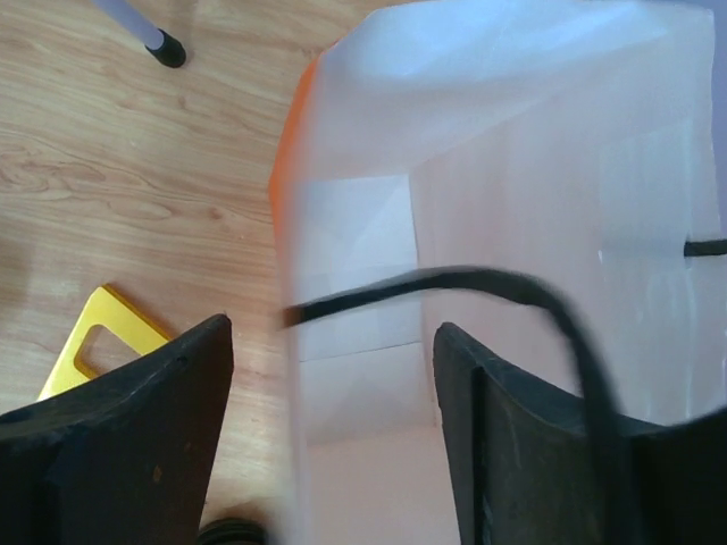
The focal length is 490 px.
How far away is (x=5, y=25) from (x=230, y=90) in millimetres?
153

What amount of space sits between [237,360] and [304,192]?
5.45 inches

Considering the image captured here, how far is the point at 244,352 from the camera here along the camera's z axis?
0.371m

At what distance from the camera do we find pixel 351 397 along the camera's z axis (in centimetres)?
39.3

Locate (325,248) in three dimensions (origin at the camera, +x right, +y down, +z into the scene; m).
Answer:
(-0.030, -0.019, 0.381)

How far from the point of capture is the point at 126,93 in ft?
1.119

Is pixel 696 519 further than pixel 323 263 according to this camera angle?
No

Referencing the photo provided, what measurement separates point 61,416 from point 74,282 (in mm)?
312

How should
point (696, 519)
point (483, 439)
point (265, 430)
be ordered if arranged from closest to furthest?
point (696, 519)
point (483, 439)
point (265, 430)

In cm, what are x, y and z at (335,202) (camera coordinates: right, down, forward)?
(-2.2, -5.4, 38.0)

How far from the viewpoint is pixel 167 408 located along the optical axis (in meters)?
0.097

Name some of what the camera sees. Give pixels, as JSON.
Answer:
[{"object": "black cord handle", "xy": [466, 278]}]

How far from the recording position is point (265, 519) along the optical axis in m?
0.382

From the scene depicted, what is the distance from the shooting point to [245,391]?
37.3 cm

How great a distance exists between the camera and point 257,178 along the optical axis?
36.6cm

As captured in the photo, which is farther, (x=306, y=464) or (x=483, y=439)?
(x=306, y=464)

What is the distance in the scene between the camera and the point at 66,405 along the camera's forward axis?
0.262 ft

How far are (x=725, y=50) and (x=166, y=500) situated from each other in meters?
0.430
